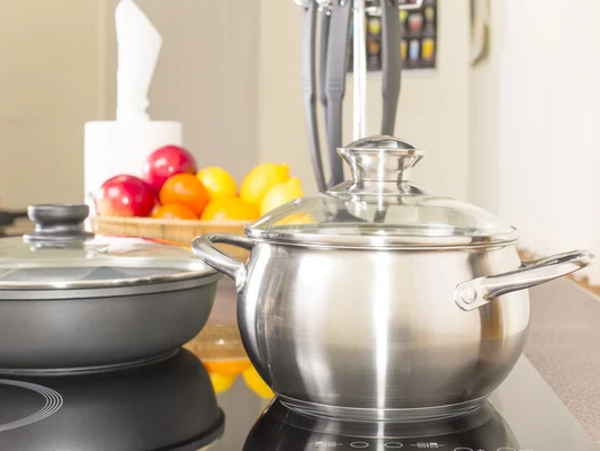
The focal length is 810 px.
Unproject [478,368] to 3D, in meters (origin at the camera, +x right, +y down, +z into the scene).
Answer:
(0.11, 0.08, 0.48)

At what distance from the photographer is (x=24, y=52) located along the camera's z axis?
4594mm

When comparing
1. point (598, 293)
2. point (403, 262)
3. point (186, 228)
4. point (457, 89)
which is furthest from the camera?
point (457, 89)

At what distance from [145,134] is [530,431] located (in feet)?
3.85

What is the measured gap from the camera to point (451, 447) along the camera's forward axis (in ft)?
1.48

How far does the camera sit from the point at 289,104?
4.54 m

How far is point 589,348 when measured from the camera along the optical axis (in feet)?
2.53

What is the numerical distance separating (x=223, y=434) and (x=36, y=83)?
4.48 m

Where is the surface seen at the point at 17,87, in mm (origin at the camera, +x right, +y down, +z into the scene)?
(-1588, -775, 4595)

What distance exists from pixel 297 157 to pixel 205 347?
3865 millimetres

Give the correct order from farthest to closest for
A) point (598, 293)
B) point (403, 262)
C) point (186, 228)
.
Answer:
point (598, 293), point (186, 228), point (403, 262)

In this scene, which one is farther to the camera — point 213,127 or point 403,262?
point 213,127

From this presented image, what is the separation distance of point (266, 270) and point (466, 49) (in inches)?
162

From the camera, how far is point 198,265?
65cm

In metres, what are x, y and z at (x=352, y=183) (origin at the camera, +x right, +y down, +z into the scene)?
(0.04, -0.03, 0.55)

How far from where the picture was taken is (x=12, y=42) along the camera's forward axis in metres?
4.57

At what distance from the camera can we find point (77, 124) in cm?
475

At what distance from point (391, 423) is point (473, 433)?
5 centimetres

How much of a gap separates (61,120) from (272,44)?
1.32 metres

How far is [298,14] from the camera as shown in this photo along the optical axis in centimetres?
447

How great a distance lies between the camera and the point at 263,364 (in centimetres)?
50

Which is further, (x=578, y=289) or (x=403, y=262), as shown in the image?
(x=578, y=289)

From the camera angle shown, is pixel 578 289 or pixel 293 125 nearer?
pixel 578 289
